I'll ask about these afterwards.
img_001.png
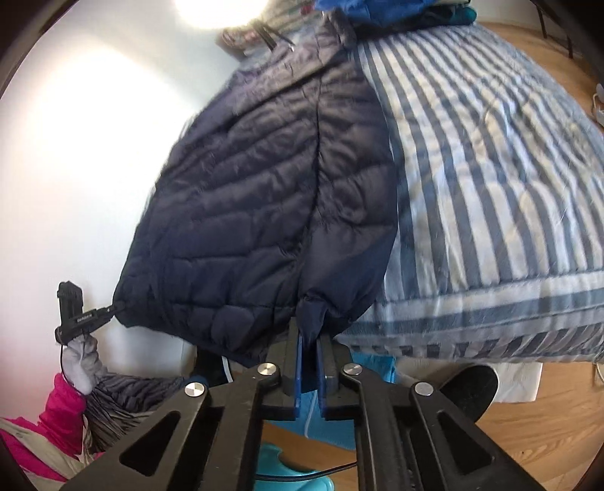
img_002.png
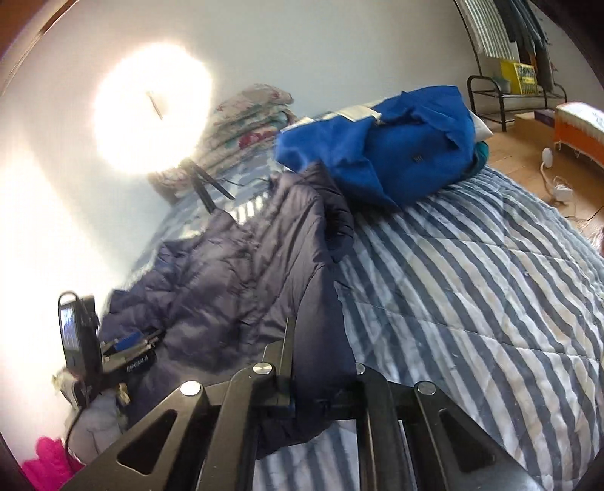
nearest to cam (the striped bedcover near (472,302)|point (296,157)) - The striped bedcover near (472,302).
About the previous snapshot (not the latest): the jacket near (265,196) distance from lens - 224 millimetres.
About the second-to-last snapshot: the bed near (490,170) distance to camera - 126 millimetres.
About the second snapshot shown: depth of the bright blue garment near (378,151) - 248 millimetres.
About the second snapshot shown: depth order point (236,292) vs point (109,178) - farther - Point (109,178).
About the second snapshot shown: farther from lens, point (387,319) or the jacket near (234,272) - The jacket near (234,272).
